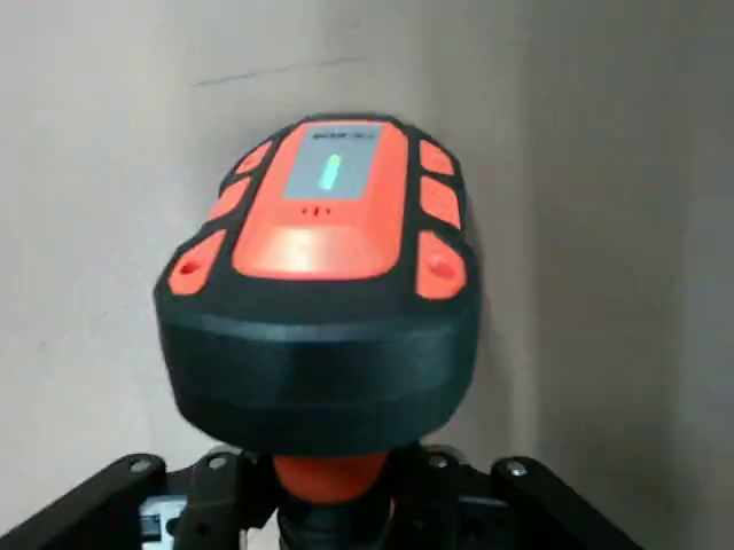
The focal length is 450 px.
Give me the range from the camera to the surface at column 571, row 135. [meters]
0.150 m
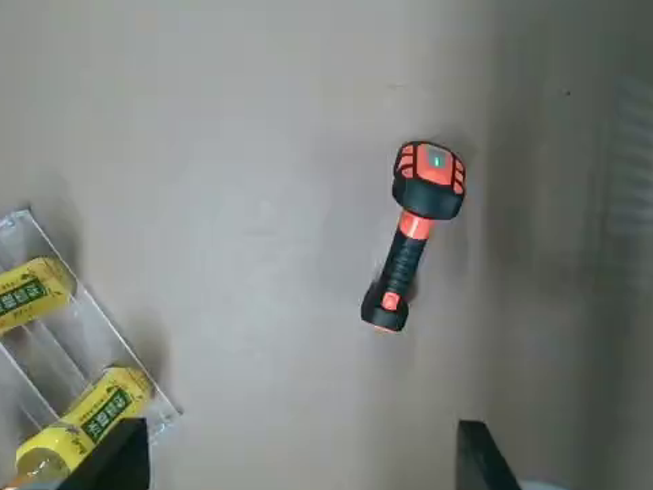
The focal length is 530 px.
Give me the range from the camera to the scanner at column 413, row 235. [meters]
0.527 m
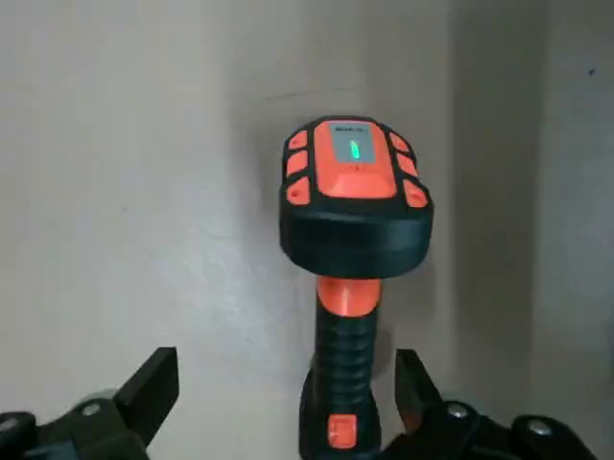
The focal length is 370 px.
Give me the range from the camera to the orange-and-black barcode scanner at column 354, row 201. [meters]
0.153 m
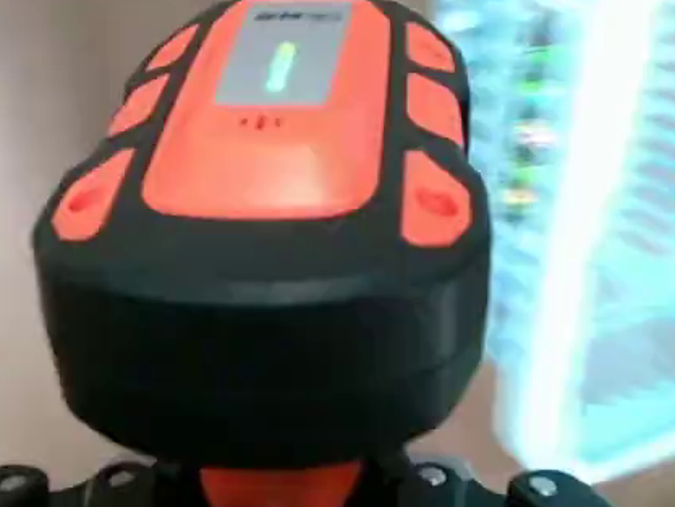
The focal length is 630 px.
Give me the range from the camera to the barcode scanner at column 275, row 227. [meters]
0.075 m
